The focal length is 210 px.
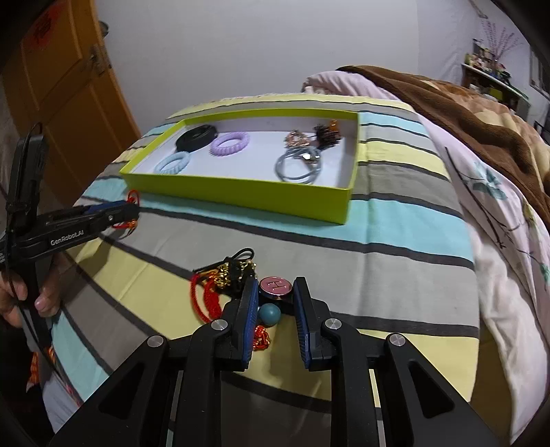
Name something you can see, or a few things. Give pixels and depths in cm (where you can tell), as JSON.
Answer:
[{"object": "orange door", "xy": [65, 86]}, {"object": "teal bead", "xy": [269, 315], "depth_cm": 11.2}, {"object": "green tray", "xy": [240, 196], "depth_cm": 16.8}]

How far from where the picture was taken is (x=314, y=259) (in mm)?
139

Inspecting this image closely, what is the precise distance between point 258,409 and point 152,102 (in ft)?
4.976

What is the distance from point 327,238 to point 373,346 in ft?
0.293

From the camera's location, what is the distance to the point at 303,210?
155 millimetres

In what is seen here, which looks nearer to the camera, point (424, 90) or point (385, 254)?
point (385, 254)

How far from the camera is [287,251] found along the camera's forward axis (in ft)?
0.481

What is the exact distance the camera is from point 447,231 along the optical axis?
127mm

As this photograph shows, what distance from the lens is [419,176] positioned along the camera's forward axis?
167mm

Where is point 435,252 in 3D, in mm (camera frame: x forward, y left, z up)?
(119, -117, -15)

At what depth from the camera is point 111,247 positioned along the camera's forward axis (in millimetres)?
182

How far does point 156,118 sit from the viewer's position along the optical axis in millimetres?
1103

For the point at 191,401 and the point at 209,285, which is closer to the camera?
the point at 191,401

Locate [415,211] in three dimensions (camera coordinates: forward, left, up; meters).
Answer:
(0.144, -0.115, 0.015)

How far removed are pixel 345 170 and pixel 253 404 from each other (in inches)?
7.90

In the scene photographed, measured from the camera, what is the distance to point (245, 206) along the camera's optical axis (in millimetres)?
177

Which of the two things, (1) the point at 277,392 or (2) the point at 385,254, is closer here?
(1) the point at 277,392

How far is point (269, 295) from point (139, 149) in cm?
41.6
